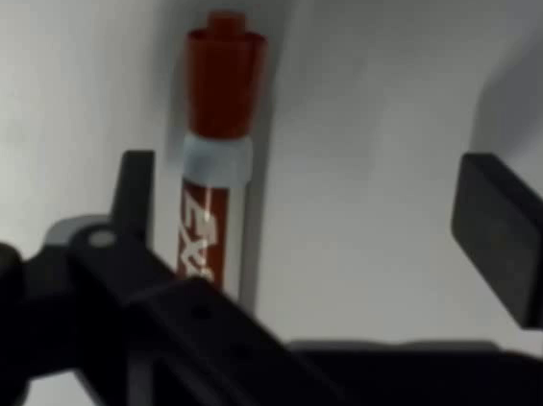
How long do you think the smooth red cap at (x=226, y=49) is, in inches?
End to end, the smooth red cap at (x=226, y=49) spans about 1.2 inches.

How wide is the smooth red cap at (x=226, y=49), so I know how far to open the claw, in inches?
Width-wise, the smooth red cap at (x=226, y=49) comes in at 0.7 inches.

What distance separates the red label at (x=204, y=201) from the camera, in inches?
Along the camera's viewing axis, the red label at (x=204, y=201) is 6.9 inches out.

